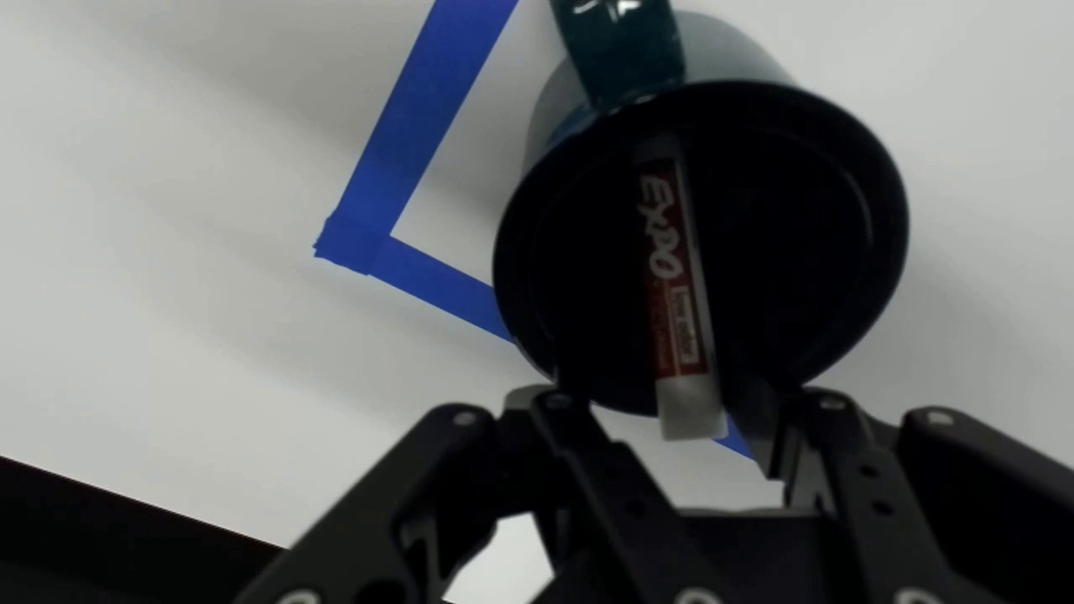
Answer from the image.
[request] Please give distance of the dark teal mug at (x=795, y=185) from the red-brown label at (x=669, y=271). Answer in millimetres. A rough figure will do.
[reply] 43
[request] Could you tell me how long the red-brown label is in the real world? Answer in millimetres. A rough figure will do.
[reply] 64
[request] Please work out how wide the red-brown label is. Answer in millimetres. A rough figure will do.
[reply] 13
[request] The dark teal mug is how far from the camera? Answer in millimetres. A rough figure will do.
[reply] 175
